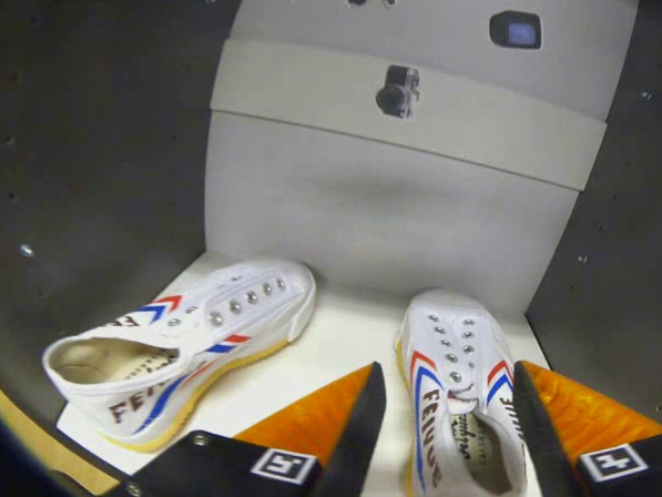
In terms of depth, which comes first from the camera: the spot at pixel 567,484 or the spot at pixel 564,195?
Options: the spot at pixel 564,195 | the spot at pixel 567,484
the spot at pixel 567,484
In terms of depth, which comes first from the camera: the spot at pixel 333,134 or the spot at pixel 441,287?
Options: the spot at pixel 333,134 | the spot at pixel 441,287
the spot at pixel 333,134
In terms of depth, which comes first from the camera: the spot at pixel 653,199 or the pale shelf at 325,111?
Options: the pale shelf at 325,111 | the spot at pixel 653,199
the spot at pixel 653,199
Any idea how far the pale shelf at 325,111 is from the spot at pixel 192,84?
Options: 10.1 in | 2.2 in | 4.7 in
4.7 in
